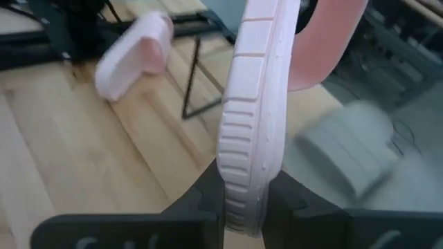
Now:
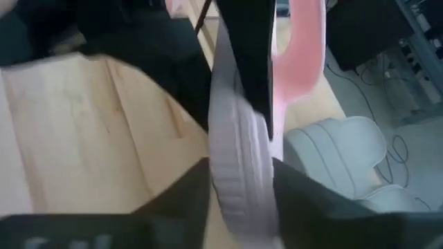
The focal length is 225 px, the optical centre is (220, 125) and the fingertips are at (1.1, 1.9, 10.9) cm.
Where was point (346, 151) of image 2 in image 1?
[357, 131]
